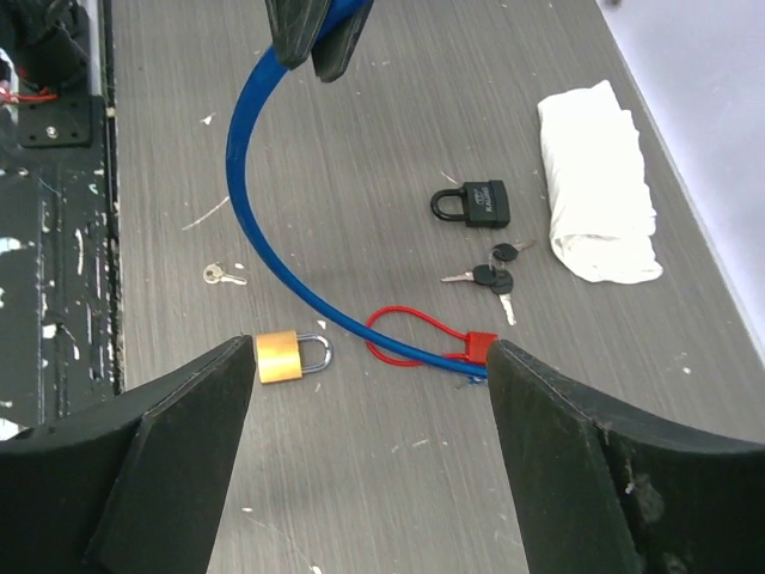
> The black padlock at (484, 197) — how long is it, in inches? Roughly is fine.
Based on the photo, the length of the black padlock at (484, 197) is estimated at 3 inches.
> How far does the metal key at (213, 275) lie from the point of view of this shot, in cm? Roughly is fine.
The metal key at (213, 275) appears at a camera distance of 48 centimetres.
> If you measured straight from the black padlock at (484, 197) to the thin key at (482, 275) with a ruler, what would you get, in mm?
The actual distance between the black padlock at (484, 197) and the thin key at (482, 275) is close to 92 millimetres.
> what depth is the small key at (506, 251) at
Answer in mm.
From the lens, the small key at (506, 251) is about 537 millimetres away.
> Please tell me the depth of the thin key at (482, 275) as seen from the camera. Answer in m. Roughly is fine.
The distance between the lens and the thin key at (482, 275) is 0.52 metres.
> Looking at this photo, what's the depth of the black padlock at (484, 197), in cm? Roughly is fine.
Measured from the camera, the black padlock at (484, 197) is 54 centimetres away.
